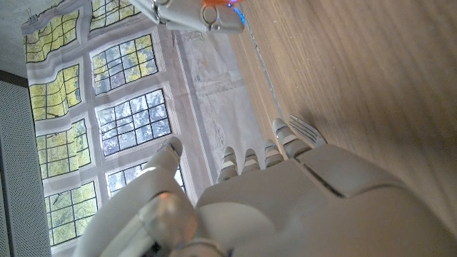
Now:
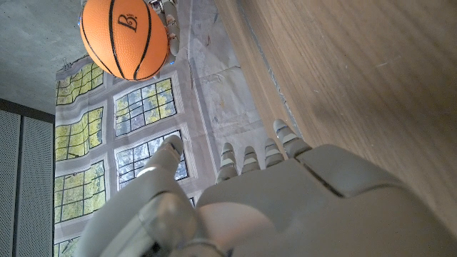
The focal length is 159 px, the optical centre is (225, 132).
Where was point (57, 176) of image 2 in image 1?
[38, 136]
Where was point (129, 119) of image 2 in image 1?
[108, 77]
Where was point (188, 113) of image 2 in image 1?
[169, 71]
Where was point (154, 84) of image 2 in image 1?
[133, 40]
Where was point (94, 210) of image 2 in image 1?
[79, 167]
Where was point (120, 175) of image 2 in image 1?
[102, 133]
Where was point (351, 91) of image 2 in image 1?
[295, 9]
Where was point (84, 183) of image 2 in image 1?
[67, 142]
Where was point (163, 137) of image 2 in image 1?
[145, 96]
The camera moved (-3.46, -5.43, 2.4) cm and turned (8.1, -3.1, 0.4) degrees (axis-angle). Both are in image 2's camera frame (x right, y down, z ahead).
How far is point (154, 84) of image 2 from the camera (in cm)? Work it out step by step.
In image 1: (133, 40)
Lens distortion: small, but non-square pixels can throw off triangulation
Estimated depth ≈ 67.1 cm
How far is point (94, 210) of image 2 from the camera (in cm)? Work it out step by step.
In image 1: (79, 167)
Lens distortion: small, but non-square pixels can throw off triangulation
Estimated depth ≈ 59.0 cm
